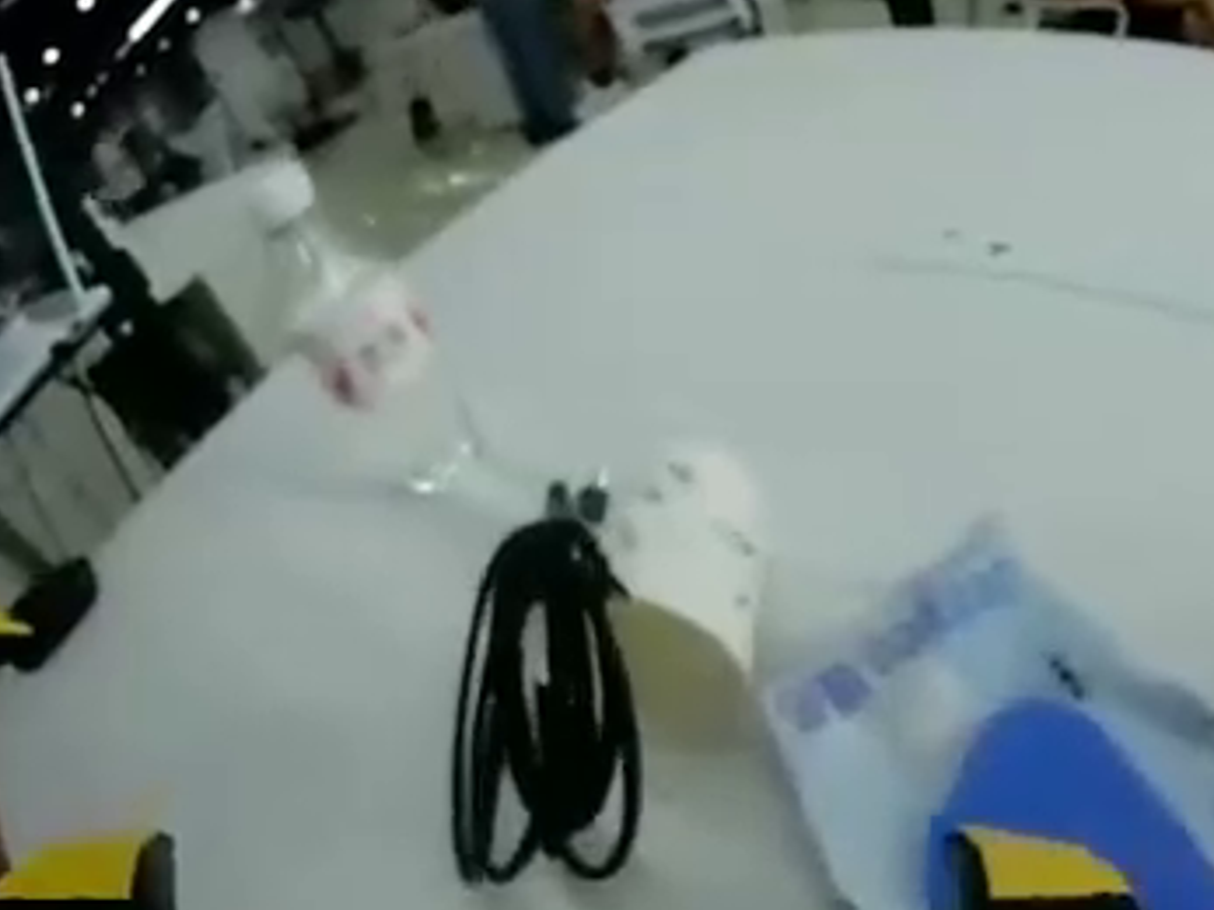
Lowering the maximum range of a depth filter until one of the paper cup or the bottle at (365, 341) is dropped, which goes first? the bottle
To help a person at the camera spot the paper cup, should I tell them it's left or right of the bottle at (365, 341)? right
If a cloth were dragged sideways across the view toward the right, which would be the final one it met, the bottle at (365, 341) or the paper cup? the paper cup
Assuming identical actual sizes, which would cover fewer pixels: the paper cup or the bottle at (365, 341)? the bottle
